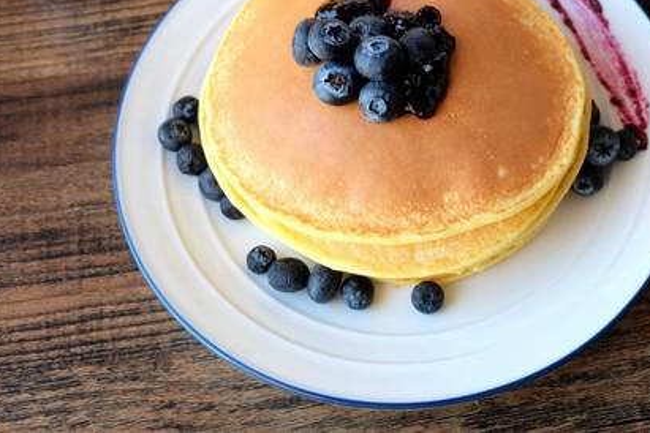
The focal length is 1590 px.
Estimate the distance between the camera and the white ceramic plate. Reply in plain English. The depth is 60cm.
